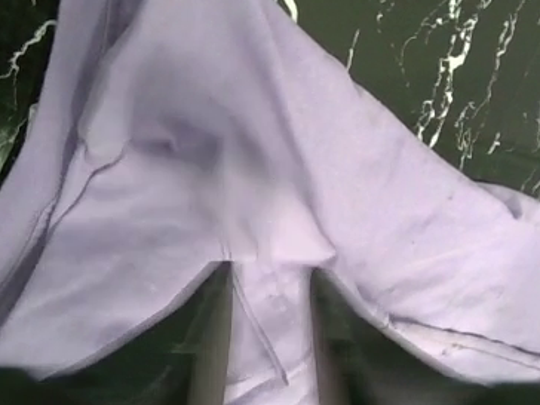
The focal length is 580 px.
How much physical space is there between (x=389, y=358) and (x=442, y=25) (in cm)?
28.2

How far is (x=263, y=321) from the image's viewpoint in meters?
0.302

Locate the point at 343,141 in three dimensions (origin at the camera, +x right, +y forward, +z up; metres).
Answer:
(0.037, 0.290, 0.030)

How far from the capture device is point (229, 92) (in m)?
0.247

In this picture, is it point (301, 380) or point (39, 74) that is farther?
point (301, 380)

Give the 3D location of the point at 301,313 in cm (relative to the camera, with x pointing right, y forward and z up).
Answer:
(1.8, 31.7, -6.1)

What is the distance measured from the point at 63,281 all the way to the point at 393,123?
187 mm

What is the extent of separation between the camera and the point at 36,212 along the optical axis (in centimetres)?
21.9

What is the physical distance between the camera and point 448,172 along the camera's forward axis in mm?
358

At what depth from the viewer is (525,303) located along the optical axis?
0.495 m

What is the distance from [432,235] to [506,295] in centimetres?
14.3

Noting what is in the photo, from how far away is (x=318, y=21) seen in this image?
0.275m

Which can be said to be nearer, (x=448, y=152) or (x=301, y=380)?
(x=301, y=380)

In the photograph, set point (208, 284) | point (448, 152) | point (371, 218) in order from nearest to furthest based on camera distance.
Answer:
point (208, 284), point (371, 218), point (448, 152)

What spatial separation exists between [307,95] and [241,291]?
0.101 m

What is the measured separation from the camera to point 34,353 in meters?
0.237

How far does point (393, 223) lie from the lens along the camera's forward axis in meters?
0.346

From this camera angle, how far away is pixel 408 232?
357mm

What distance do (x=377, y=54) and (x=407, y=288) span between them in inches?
6.29

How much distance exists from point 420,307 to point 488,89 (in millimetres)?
153

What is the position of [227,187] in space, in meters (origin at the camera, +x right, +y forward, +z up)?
(-0.019, 0.263, 0.007)

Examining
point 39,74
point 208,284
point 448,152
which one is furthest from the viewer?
point 448,152

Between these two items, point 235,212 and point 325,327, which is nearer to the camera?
point 325,327
